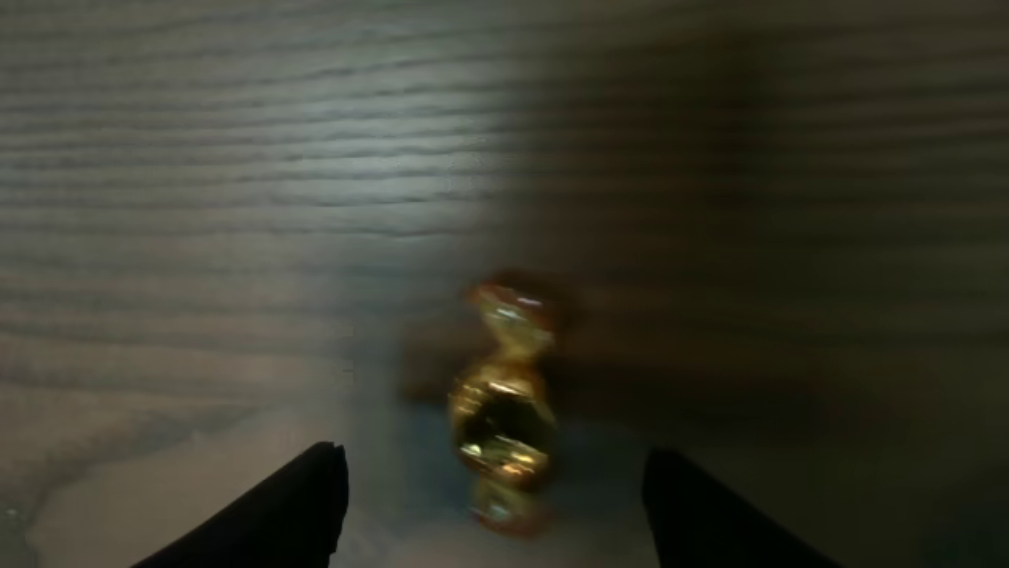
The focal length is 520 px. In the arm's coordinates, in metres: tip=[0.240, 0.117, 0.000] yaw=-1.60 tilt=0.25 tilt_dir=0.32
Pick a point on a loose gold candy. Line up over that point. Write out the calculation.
Loose gold candy: at (503, 414)
Going straight down, the gripper lands at: (506, 431)
Error right in the image ≈ 0.000 m
Error up in the image ≈ 0.003 m
Image right, in the arm's axes = (cos(yaw), sin(yaw)) = (cos(-1.60), sin(-1.60)) = (-0.029, -1.000)
Image up, in the arm's axes = (-sin(yaw), cos(yaw)) = (1.000, -0.029)
Move = error right · image right + error up · image up = 0.000 · (-0.029, -1.000) + 0.003 · (1.000, -0.029) = (0.003, 0.000) m
New position = tip + move = (0.240, 0.117) + (0.003, 0.000) = (0.243, 0.117) m
Distance to move = √(0.003² + 0.000²) = 0.003 m
Lined up before moving (within 0.02 m)? 0.003 < 0.02, so yes
